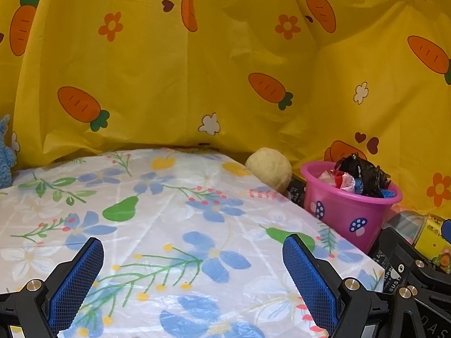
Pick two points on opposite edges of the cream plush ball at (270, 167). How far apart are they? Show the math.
Actual size ≈ 13.2 cm
Edge pixels: (253, 153), (289, 182)
Size in the image = √((289 - 253)² + (182 - 153)²) = 46 px
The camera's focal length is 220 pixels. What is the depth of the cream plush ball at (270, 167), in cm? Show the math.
Distance = focal length × actual size / size in the image = 220 × 13.2 / 46 = 63.1 cm
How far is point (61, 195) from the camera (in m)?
0.40
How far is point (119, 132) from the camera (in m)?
0.57
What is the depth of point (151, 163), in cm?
55.6
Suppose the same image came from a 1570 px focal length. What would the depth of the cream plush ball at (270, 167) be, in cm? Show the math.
Distance = focal length × actual size / size in the image = 1570 × 13.2 / 46 = 450.5 cm
